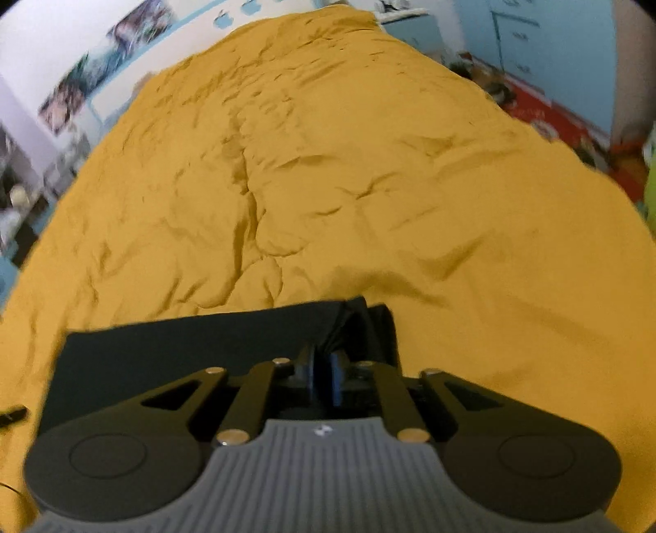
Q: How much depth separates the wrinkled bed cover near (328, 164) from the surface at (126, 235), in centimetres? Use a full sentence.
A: The camera's distance to the surface at (126, 235) is greater than its distance to the wrinkled bed cover near (328, 164) by 15 cm.
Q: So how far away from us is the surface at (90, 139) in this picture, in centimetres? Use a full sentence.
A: Measured from the camera, the surface at (90, 139) is 150 cm away.
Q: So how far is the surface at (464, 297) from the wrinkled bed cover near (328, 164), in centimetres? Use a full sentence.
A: In the real scene, the surface at (464, 297) and the wrinkled bed cover near (328, 164) are separated by 19 cm, point to point.
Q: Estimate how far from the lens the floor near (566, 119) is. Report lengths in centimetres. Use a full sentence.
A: Measured from the camera, the floor near (566, 119) is 92 cm away.
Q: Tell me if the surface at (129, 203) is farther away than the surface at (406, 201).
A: Yes.
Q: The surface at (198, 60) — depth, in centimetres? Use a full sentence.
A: The camera sees the surface at (198, 60) at a depth of 102 cm.
